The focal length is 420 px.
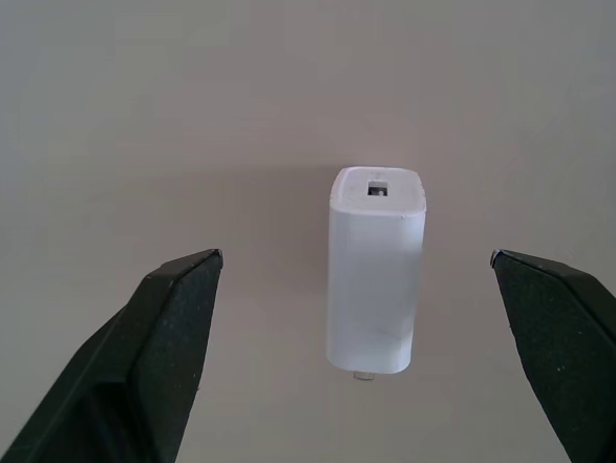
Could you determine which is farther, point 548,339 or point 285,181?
point 285,181

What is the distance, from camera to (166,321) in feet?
0.227

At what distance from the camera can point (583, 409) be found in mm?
69

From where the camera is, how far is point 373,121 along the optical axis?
13.4cm

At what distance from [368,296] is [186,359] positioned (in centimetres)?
5.0

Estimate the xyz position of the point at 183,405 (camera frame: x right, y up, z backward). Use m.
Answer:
(-0.023, -0.032, -0.076)

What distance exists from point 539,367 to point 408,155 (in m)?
0.076

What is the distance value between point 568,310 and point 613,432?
2.0 cm

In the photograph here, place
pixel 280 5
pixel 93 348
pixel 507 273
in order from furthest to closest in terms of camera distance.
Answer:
pixel 280 5 → pixel 507 273 → pixel 93 348

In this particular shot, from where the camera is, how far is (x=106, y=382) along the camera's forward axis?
0.059 m

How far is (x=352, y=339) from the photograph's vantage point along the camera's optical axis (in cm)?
11.3

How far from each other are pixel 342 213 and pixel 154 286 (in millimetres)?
49

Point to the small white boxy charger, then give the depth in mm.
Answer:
(375, 270), 106 mm

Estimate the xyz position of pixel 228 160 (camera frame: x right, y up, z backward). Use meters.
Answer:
(-0.028, 0.026, -0.149)

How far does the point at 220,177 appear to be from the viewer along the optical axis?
153 millimetres

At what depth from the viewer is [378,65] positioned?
12.8cm

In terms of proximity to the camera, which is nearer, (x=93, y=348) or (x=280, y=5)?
(x=93, y=348)

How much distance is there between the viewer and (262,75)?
0.136m
